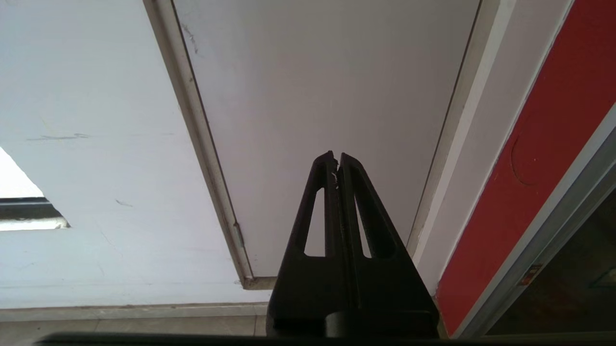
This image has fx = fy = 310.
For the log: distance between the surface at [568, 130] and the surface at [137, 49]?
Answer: Approximately 72.0 centimeters.
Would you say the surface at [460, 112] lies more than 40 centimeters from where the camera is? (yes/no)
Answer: Yes.
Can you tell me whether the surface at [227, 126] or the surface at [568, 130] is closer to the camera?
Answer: The surface at [568, 130].
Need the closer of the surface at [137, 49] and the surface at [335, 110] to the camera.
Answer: The surface at [137, 49].
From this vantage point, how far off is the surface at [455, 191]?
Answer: Approximately 75.9 centimeters.
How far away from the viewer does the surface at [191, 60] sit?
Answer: Approximately 57.1 centimeters.
